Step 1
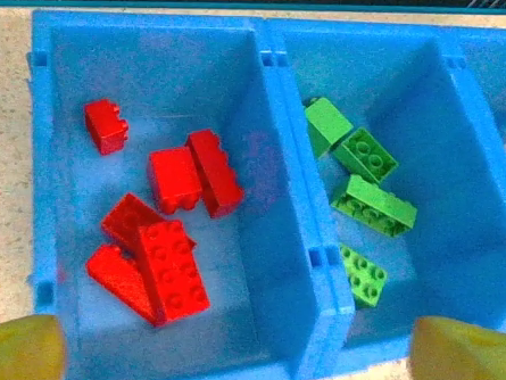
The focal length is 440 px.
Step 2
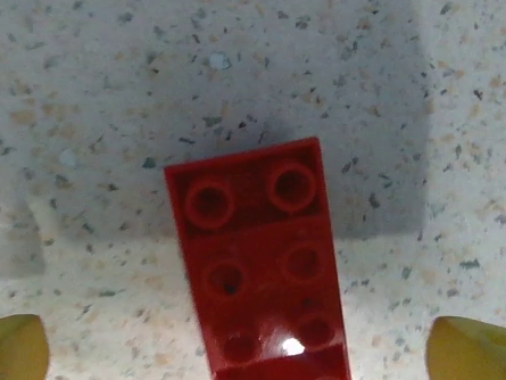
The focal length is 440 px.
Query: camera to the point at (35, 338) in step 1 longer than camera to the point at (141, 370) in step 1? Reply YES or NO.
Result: NO
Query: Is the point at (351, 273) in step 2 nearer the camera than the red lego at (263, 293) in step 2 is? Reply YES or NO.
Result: NO
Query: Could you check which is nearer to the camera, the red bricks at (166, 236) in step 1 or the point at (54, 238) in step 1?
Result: The point at (54, 238) in step 1
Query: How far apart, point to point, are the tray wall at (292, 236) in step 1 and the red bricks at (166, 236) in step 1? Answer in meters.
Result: About 0.086m
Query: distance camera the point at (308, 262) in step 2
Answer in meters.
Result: About 0.095m
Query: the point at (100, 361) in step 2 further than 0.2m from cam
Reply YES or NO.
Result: NO
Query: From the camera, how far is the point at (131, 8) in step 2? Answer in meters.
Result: About 0.094m
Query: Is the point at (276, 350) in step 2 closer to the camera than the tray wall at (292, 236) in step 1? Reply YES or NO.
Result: YES
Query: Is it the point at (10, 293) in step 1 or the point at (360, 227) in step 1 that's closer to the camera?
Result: The point at (10, 293) in step 1
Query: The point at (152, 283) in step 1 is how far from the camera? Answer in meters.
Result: About 0.283m
